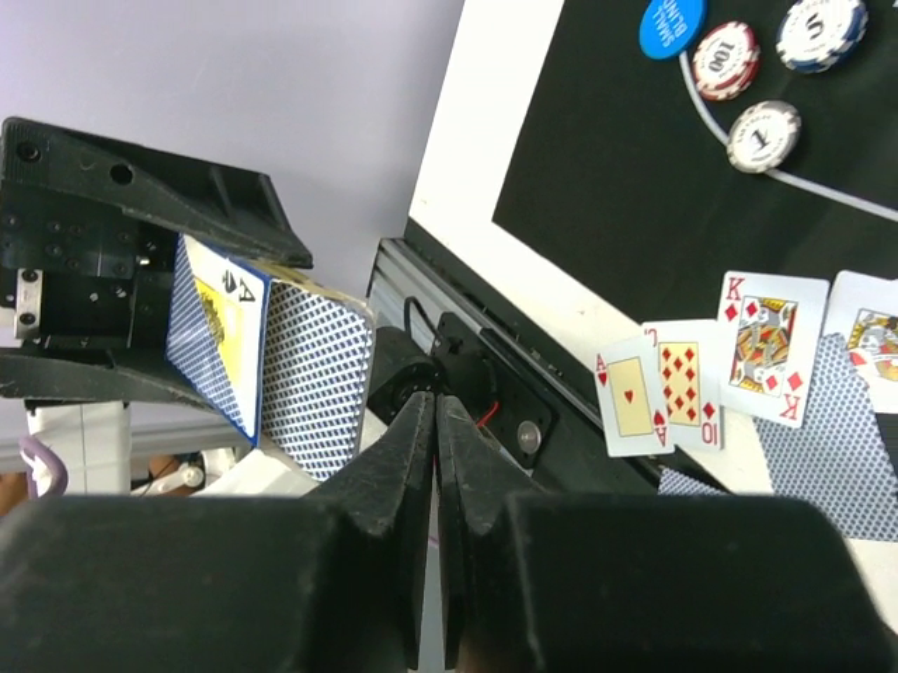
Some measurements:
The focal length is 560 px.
In pixel coordinates where y counts downward from the top row, which of the blue disc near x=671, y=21 or the playing card near x=768, y=314 has the smaller y value?
Answer:
the blue disc
In an upside-down mirrored copy of this picture, flipped only top to bottom, which half holds the playing card near x=768, y=314: left or right?
Answer:
right
After exchanging the two side halves of this picture, would the left half contain the blue disc?
Answer:
yes
Suppose the arm on whichever side of the frame is closer handles the blue disc. Is that the left-side arm?
Answer:
no
